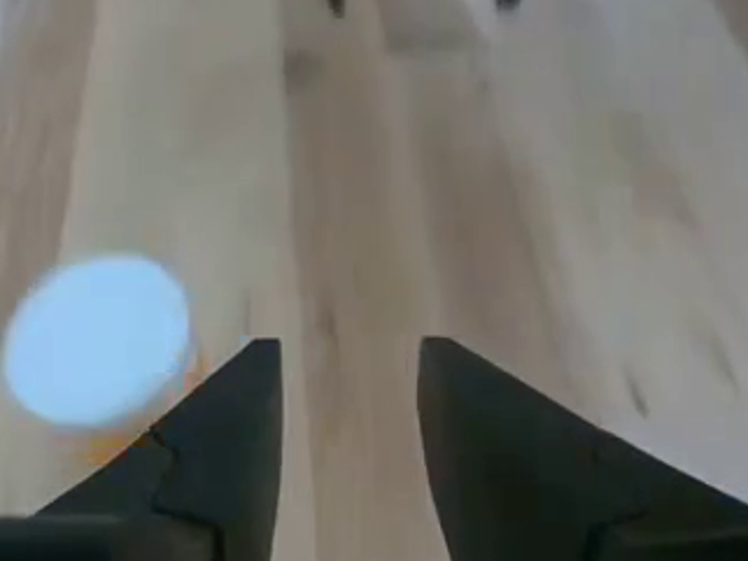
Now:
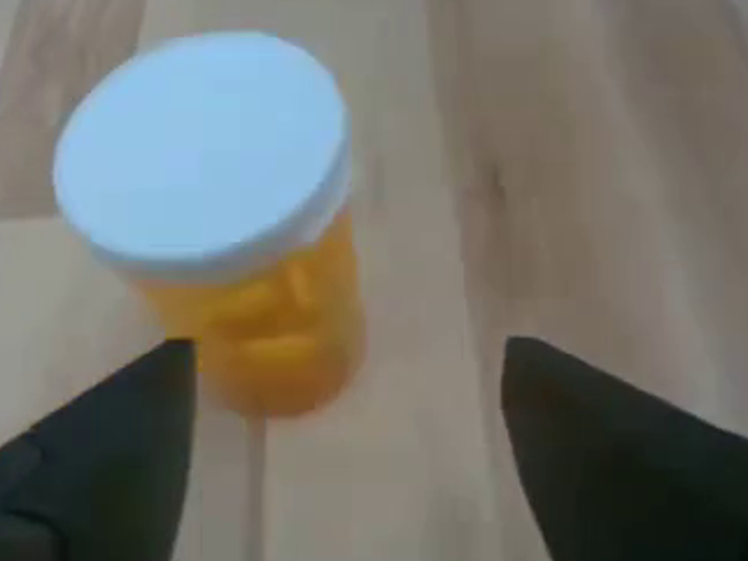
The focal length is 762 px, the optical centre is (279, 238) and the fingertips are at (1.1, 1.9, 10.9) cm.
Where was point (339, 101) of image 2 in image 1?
[181, 310]
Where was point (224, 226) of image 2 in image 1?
[108, 402]
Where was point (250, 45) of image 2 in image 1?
[129, 265]
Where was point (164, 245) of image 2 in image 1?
[71, 415]
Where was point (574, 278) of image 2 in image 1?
[380, 402]
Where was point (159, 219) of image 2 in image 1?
[69, 396]
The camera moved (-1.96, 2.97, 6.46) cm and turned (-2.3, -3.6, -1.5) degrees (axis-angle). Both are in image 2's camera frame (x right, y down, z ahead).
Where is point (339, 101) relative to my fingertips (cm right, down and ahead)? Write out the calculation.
Match in image 1: (181, 310)
Lens distortion: small
With the camera's turn undone = (181, 310) rotated by (2.3, 3.6, 1.5) degrees = (228, 277)
Parallax in y = 277 − 101 = 176 px
Pixels from centre = 277 − 238 = 39 px
Depth = (focal length × move down − pixels from centre × move ahead) ÷ parallax = (762 × 2.97 − 39 × 6.46) ÷ 176 = (2263.14 − 251.94) ÷ 176 = 2011.2 ÷ 176 = 11.4 cm
Right of the camera = (x − centre x) × depth ÷ focal length = (339 − 279) × 11.4 ÷ 762 = 0.9 cm
Down from the camera = (y − centre y) × depth ÷ focal length = (101 − 238) × 11.4 ÷ 762 = -2.0 cm
Offset = (right, down, depth) − fingertips = (0.9, -2.0, 11.4) − (1.1, 1.9, 10.9) = (-0.2, -3.9, 0.5) cm
Between the fingers? no
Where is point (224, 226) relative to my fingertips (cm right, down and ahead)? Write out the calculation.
Match in image 1: (108, 402)
Lens distortion: small
With the camera's turn undone = (108, 402) rotated by (2.3, 3.6, 1.5) degrees = (155, 365)
Parallax in y = 365 − 226 = 139 px
Pixels from centre = 365 − 238 = 127 px
Depth = (focal length × move down − pixels from centre × move ahead) ÷ parallax = (762 × 2.97 − 127 × 6.46) ÷ 139 = (2263.14 − 820.42) ÷ 139 = 1442.72 ÷ 139 = 10.4 cm
Right of the camera = (x − centre x) × depth ÷ focal length = (224 − 279) × 10.4 ÷ 762 = -0.8 cm
Down from the camera = (y − centre y) × depth ÷ focal length = (226 − 238) × 10.4 ÷ 762 = -0.2 cm
Offset = (right, down, depth) − fingertips = (-0.8, -0.2, 10.4) − (1.1, 1.9, 10.9) = (-1.9, -2.1, -0.5) cm
Between the fingers? no
